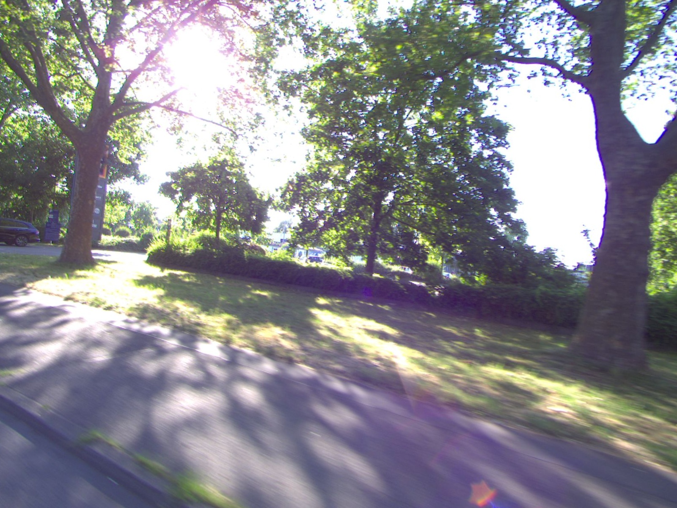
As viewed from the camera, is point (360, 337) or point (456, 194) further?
point (456, 194)

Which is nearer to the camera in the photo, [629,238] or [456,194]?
[629,238]

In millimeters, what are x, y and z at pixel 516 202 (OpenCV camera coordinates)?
(7710, -2121, 18366)

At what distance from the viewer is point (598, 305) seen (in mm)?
7245

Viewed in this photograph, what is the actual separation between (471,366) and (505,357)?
5.17 feet

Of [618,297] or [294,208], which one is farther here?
[294,208]

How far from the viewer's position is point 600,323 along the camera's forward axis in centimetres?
718

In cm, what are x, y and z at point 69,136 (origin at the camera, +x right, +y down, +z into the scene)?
(-962, -403, 1477)

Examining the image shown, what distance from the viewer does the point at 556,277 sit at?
14.5 m

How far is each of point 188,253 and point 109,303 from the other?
13.6m

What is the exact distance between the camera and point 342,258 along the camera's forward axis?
20.4 metres

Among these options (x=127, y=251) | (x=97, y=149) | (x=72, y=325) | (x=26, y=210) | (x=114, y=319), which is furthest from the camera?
(x=26, y=210)

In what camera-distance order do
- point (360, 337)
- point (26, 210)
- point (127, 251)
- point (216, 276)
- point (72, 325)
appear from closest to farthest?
point (72, 325) < point (360, 337) < point (216, 276) < point (127, 251) < point (26, 210)

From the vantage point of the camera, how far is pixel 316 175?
18172mm

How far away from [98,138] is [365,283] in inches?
443

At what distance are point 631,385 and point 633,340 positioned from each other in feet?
2.92

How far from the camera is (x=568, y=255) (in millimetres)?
16186

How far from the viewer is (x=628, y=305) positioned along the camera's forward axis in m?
7.01

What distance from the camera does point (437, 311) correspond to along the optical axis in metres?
15.0

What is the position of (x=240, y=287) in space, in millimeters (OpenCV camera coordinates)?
(-3982, 1318, 16728)

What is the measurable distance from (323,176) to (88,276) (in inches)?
412

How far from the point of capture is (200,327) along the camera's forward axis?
292 inches

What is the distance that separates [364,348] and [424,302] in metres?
8.63
